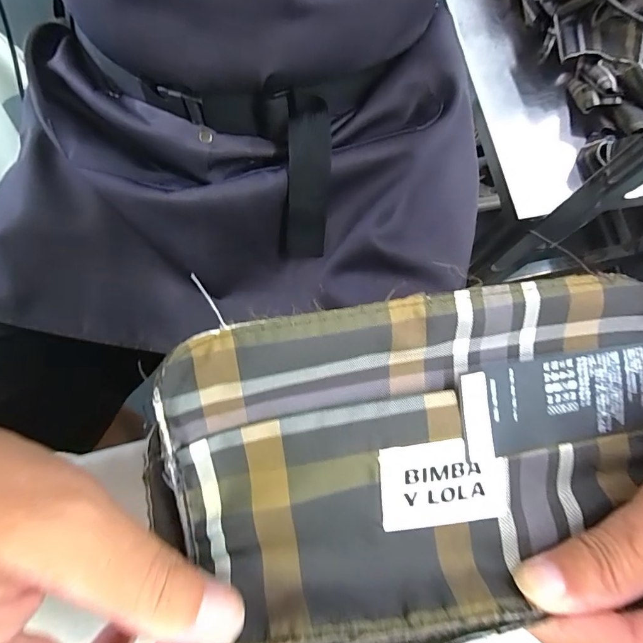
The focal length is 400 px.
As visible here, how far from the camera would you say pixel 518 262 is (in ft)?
2.106

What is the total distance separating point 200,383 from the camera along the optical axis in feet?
0.422

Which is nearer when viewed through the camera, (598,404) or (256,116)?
(598,404)

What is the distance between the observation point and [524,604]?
137 mm

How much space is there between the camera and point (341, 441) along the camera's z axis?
0.469 feet

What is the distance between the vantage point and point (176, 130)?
1.051 ft

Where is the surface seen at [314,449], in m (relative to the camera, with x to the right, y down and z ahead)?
(-0.002, 0.047, 0.143)

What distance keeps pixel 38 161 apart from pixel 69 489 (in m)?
0.372

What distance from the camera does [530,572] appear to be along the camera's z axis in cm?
14.0

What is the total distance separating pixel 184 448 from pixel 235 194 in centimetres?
23.6

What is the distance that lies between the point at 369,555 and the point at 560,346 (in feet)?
0.364

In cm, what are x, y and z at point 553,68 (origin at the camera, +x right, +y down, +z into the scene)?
(37.0, -39.9, 63.4)

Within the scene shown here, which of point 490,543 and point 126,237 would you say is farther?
point 126,237

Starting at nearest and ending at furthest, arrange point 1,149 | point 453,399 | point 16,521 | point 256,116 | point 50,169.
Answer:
point 16,521 → point 453,399 → point 256,116 → point 50,169 → point 1,149

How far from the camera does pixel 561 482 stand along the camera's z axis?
0.156 metres

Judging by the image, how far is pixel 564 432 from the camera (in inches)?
6.06

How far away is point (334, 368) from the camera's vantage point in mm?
142

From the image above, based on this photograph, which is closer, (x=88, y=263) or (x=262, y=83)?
(x=262, y=83)

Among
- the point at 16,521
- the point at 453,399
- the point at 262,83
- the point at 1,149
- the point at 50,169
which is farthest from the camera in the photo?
the point at 1,149

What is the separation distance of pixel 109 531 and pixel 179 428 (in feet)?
0.113

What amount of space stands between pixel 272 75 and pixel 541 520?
30.5 centimetres

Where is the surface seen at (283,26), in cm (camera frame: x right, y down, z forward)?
(-2.3, -18.3, 25.4)

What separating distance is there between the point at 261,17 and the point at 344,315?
217 mm
